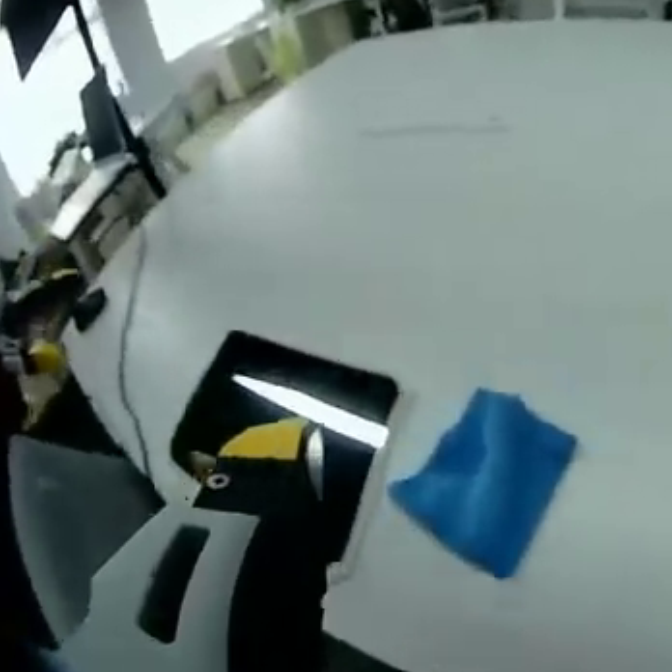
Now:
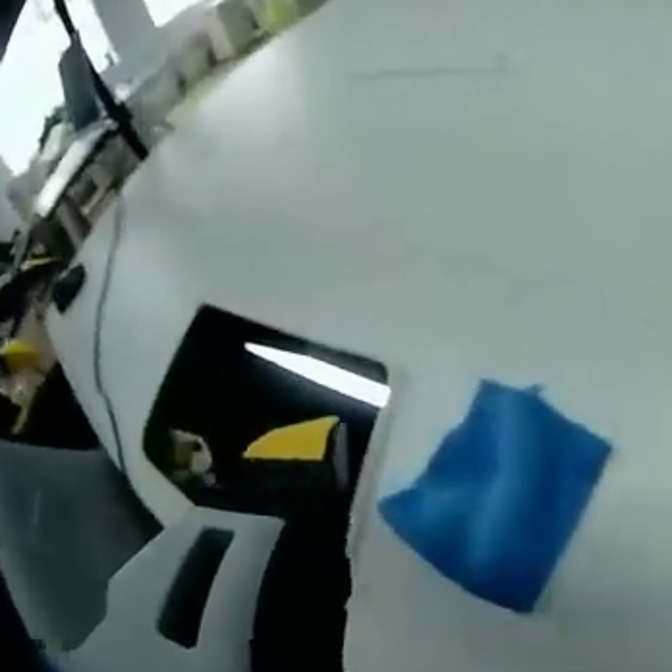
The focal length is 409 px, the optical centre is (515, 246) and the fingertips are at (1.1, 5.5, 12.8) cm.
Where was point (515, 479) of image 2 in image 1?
[499, 469]
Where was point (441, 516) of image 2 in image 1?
[440, 498]
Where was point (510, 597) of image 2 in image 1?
[494, 565]
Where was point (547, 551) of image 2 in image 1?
[525, 529]
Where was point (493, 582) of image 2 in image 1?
[481, 553]
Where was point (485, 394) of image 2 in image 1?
[478, 400]
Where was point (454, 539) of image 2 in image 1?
[450, 518]
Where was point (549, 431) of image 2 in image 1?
[525, 431]
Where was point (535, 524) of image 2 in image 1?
[513, 505]
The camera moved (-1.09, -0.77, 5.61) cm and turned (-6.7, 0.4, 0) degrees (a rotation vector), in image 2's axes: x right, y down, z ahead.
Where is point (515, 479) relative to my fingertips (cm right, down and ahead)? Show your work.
Same point in image 1: (499, 469)
Lens distortion: noticeable, but triangulation still works here
Without the rotation = (499, 469) rotated by (6.7, -0.4, 0) degrees = (497, 410)
Parallax in y = 410 − 479 = -69 px
Pixels from centre = 410 − 246 = 164 px
Depth = (focal length × move down − pixels from centre × move ahead) / parallax = (409 × (-0.77) − 164 × 5.61) / (-69) = (-314.93 − 920.04) / (-69) = -1234.97 / (-69) = 17.9 cm
Right of the camera ≈ 0.0 cm
Down from the camera ≈ 11.5 cm
Offset = (right, down, depth) − fingertips = (0.0, 11.5, 17.9) − (1.1, 5.5, 12.8) = (-1.1, 6.0, 5.1) cm
Between the fingers? no
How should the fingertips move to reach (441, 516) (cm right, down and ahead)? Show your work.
Same point in image 1: (440, 498)
Lens distortion: noticeable, but triangulation still works here
Without the rotation = (440, 498) rotated by (6.7, -0.4, 0) degrees = (442, 436)
Parallax in y = 436 − 516 = -80 px
Pixels from centre = 436 − 246 = 190 px
Depth = (focal length × move down − pixels from centre × move ahead) / parallax = (409 × (-0.77) − 190 × 5.61) / (-80) = (-314.93 − 1065.9) / (-80) = -1380.83 / (-80) = 17.3 cm
Right of the camera ≈ -3.8 cm
Down from the camera ≈ 13.8 cm
Offset = (right, down, depth) − fingertips = (-3.8, 13.8, 17.3) − (1.1, 5.5, 12.8) = (-4.9, 8.3, 4.5) cm
Between the fingers? no
